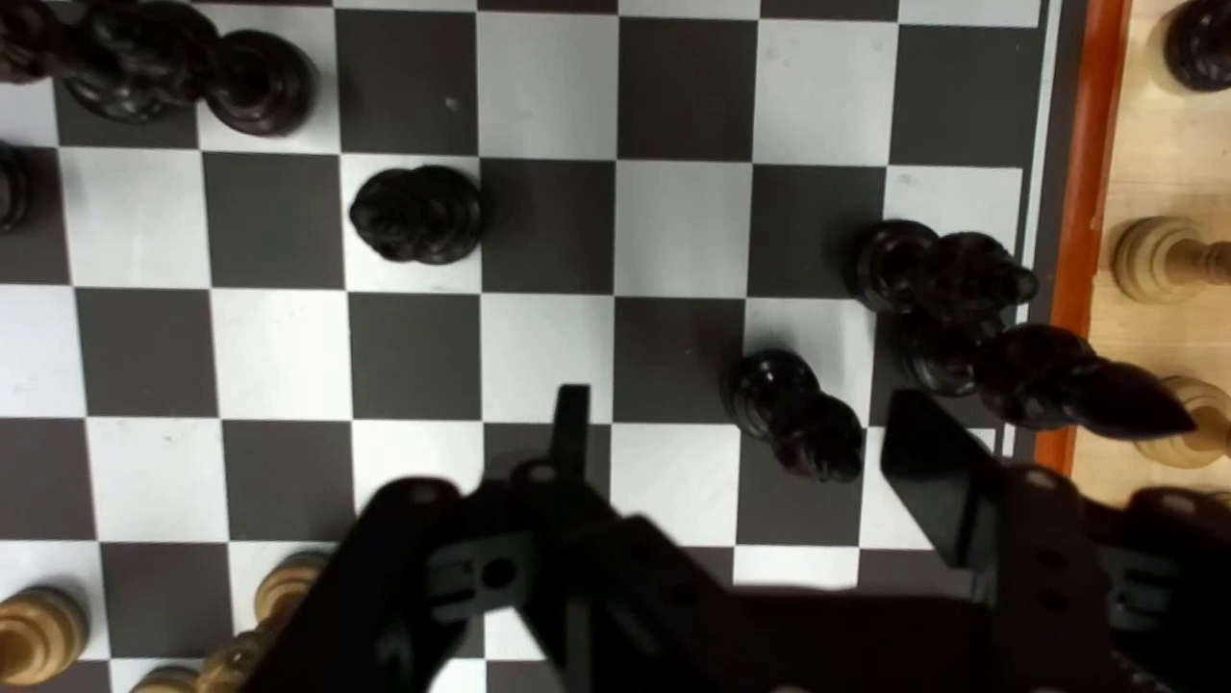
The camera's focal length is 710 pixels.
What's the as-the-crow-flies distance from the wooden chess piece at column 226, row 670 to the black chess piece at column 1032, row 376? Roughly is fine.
20 cm

